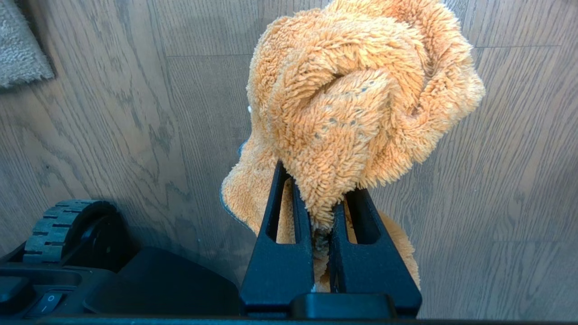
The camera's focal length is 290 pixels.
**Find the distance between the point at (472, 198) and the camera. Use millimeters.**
462mm.

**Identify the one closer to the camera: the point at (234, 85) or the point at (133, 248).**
The point at (234, 85).

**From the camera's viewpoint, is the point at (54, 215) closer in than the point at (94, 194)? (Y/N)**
Y.

